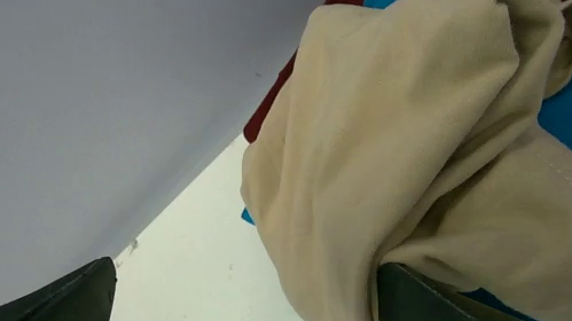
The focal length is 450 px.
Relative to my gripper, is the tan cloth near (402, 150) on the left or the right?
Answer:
The tan cloth near (402, 150) lies to the gripper's right.
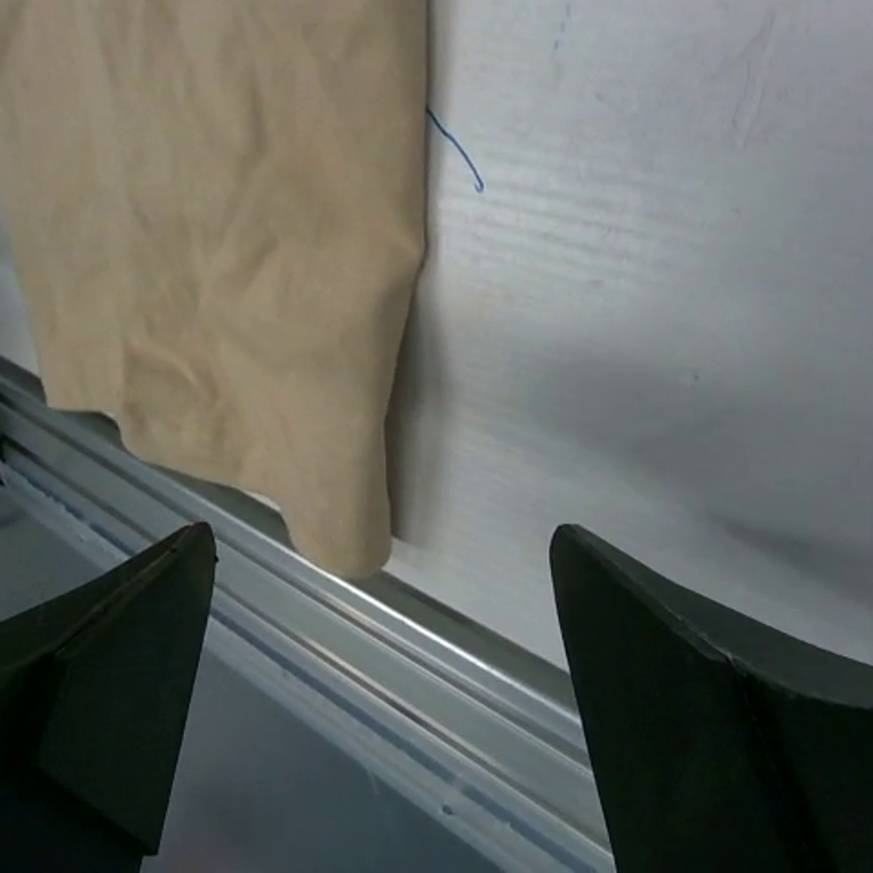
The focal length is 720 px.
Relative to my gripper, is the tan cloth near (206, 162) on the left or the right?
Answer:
The tan cloth near (206, 162) lies to the gripper's left.
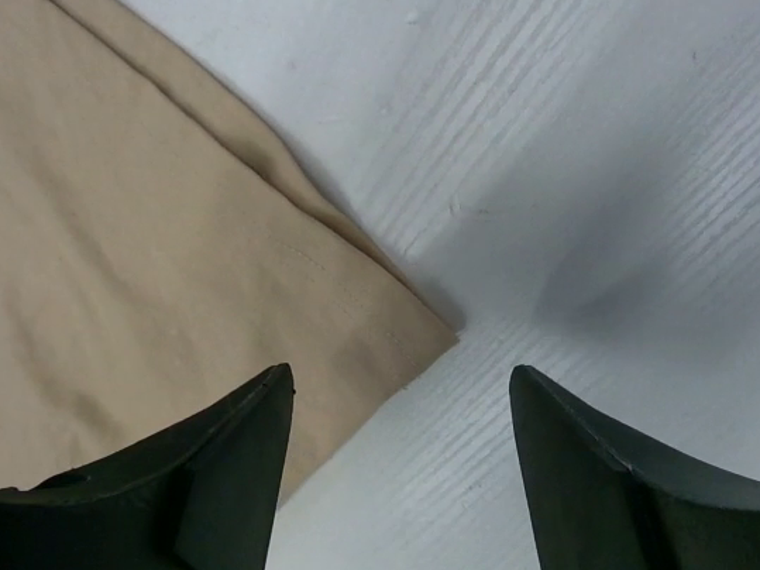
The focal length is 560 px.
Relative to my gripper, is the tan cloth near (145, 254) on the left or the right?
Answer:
The tan cloth near (145, 254) lies to the gripper's left.
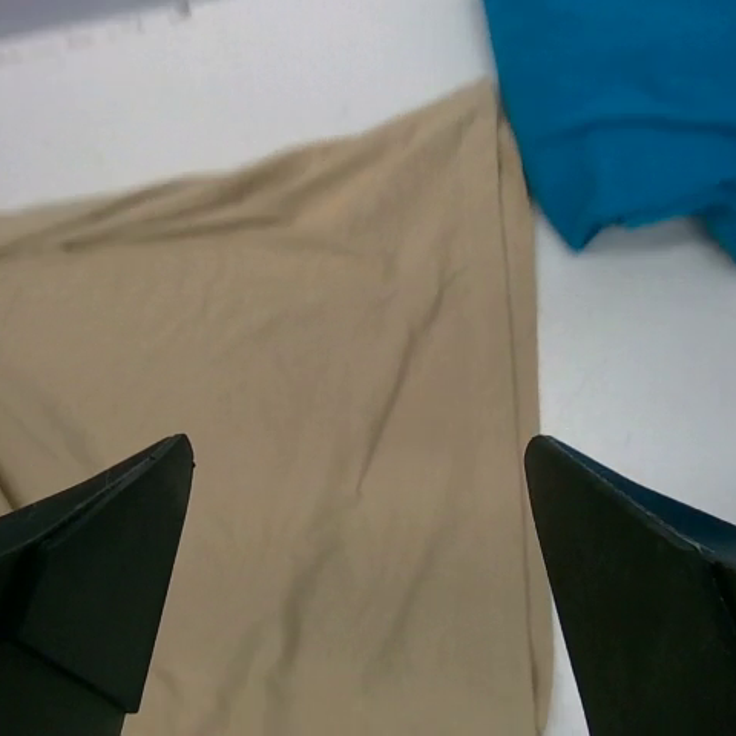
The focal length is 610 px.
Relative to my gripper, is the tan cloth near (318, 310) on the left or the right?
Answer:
The tan cloth near (318, 310) lies to the gripper's left.
